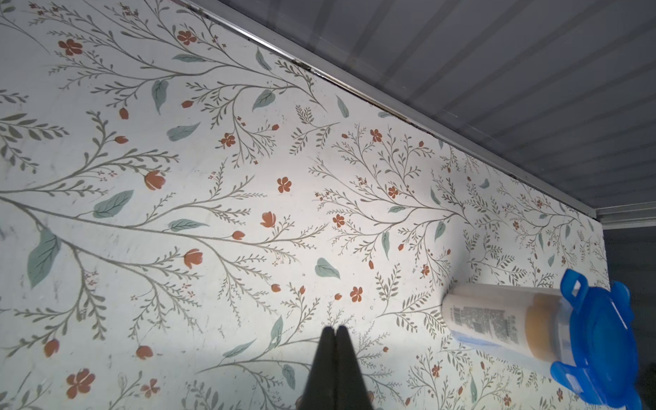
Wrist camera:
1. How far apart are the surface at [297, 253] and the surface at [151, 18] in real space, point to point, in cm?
26.5 cm
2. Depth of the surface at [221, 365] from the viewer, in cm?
21.2 cm
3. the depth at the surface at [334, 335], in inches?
3.5 in
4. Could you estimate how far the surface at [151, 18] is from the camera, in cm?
23.8 cm
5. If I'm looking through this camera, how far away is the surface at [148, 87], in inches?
8.9 in
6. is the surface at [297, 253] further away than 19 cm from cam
yes
